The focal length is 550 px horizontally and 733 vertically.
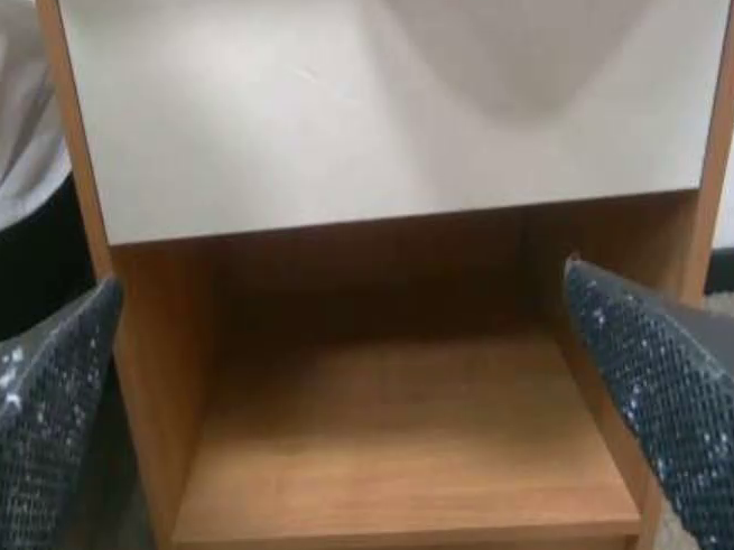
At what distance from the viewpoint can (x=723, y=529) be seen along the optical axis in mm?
88

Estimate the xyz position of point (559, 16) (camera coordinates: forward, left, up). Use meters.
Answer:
(0.308, -0.104, 0.106)

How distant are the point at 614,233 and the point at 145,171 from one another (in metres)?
0.366

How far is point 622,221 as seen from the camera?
17.91 inches

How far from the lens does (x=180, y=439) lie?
0.484 m

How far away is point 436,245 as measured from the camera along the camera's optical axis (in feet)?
2.339

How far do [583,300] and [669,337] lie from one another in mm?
26

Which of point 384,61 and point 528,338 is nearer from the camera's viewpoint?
point 384,61

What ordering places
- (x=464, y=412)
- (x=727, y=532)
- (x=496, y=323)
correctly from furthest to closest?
(x=496, y=323) → (x=464, y=412) → (x=727, y=532)

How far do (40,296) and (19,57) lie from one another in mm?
147

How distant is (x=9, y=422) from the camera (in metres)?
0.075

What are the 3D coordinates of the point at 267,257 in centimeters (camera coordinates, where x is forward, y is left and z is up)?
(69.0, 12.9, 1.7)

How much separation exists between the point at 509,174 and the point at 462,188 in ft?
0.093

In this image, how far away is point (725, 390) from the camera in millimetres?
87

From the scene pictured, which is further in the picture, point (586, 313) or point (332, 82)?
point (332, 82)

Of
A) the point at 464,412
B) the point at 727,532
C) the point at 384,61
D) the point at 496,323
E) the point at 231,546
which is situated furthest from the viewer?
the point at 496,323

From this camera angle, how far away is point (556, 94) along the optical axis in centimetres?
32.6

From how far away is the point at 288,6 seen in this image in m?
0.294

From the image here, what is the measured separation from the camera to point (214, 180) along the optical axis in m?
0.330

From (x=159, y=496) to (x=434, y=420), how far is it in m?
0.263

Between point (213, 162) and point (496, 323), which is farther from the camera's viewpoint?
point (496, 323)

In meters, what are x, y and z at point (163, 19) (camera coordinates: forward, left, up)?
(0.291, 0.114, 0.107)

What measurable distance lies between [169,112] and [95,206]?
7.1 centimetres
